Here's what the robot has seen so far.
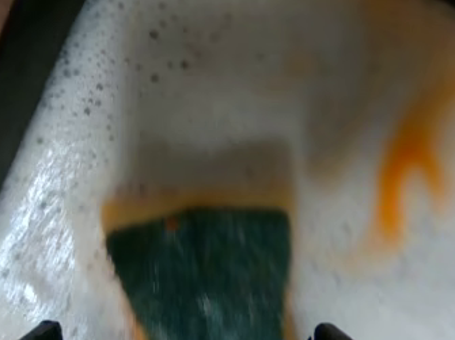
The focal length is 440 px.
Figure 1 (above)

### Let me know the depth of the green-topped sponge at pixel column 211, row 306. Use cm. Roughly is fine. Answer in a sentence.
It's 13 centimeters away.

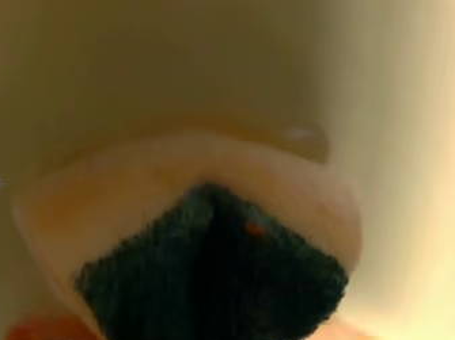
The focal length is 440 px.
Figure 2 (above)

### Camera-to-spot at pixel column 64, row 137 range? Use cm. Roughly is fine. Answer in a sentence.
It's 8 centimeters away.

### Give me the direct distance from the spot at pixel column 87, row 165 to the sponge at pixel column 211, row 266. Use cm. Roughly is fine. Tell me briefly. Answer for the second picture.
approx 3 centimeters

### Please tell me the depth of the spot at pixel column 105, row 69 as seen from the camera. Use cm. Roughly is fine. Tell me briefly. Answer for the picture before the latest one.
Around 12 centimeters.

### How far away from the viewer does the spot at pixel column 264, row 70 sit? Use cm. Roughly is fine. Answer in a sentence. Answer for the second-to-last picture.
The spot at pixel column 264, row 70 sits about 13 centimeters away.

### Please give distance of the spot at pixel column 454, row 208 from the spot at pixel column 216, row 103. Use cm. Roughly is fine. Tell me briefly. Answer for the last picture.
Roughly 7 centimeters in a straight line.

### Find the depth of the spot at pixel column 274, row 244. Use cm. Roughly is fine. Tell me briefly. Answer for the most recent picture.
Estimated at 9 centimeters.

